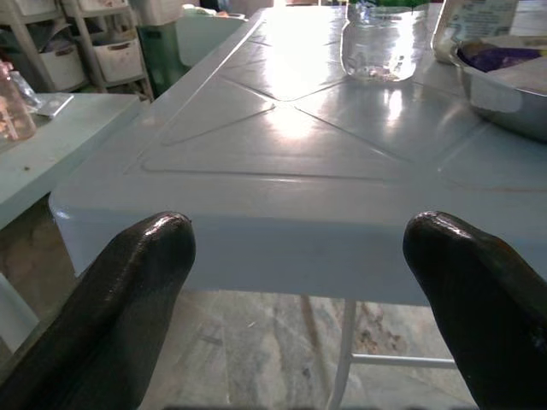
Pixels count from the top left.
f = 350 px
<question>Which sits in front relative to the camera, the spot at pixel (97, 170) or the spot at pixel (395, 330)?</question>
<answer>The spot at pixel (97, 170)</answer>
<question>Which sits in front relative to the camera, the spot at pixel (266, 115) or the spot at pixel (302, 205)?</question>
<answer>The spot at pixel (302, 205)</answer>
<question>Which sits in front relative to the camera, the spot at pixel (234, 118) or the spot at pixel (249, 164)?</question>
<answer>The spot at pixel (249, 164)</answer>
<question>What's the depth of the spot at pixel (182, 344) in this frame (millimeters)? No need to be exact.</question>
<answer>921 mm</answer>
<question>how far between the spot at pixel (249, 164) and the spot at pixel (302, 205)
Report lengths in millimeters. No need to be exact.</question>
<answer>43 mm</answer>
